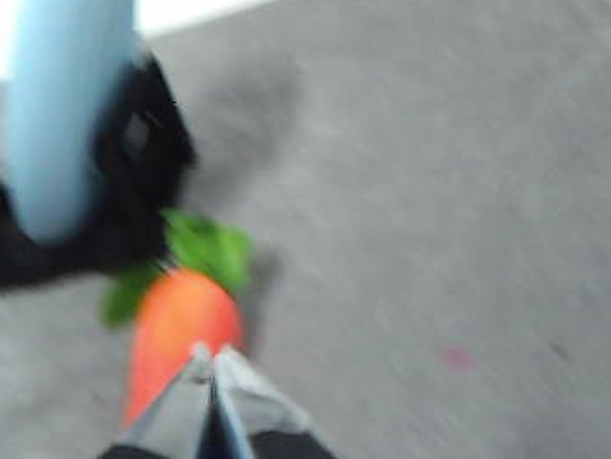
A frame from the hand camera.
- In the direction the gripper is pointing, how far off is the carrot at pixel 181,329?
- ~167 mm
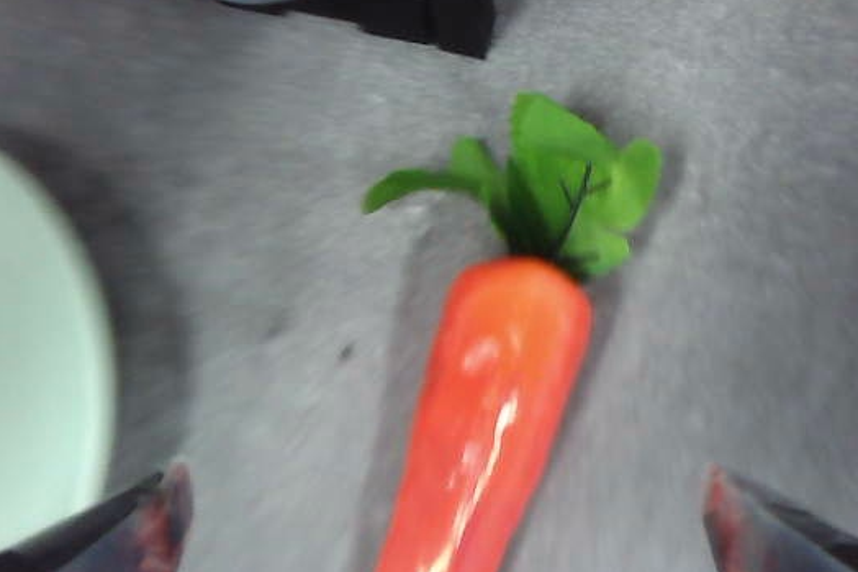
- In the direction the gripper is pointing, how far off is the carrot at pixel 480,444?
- ~46 mm
